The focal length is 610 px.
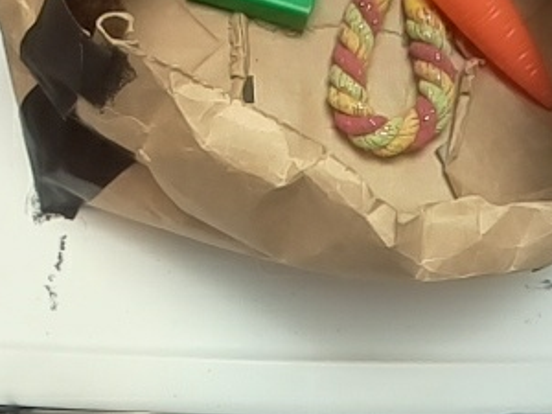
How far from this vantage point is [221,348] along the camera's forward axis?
0.926 ft

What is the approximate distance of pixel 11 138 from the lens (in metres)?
0.291

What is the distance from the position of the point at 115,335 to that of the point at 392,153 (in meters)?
0.158

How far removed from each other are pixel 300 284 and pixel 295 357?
0.035 meters

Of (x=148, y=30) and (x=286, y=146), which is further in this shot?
(x=148, y=30)

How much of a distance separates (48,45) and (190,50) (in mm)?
109

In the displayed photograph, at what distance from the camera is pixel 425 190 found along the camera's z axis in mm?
300

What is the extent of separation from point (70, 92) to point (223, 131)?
5.6cm

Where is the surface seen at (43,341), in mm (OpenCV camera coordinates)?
(-110, 63, 277)

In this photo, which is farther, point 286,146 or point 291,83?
point 291,83

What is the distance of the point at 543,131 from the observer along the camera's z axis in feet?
1.007

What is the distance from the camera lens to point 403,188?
30.0 cm

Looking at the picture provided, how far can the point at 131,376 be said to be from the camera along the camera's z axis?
276 mm

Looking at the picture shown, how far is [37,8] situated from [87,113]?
0.038 meters

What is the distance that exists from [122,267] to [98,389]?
2.31 inches

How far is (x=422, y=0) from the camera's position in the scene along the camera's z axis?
1.007 feet

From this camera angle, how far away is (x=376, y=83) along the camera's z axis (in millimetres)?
305

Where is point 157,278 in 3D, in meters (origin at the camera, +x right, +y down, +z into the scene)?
(-0.056, 0.034, 0.285)

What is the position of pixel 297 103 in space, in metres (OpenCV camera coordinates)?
(0.010, -0.050, 0.303)

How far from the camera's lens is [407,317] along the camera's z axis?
29.1cm
